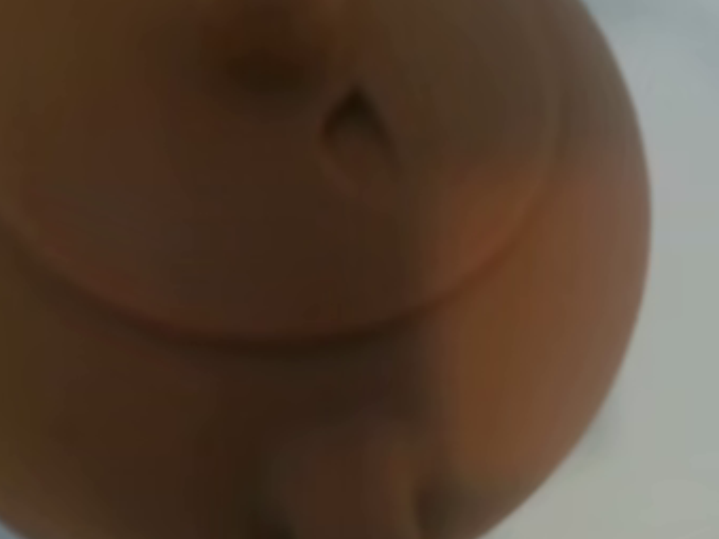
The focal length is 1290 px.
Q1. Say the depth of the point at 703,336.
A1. approx. 31.3 centimetres

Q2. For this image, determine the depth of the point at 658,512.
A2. approx. 30.6 centimetres

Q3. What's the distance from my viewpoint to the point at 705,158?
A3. approx. 31.1 centimetres

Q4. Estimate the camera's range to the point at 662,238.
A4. approx. 30.3 centimetres

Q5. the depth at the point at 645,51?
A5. approx. 29.8 centimetres

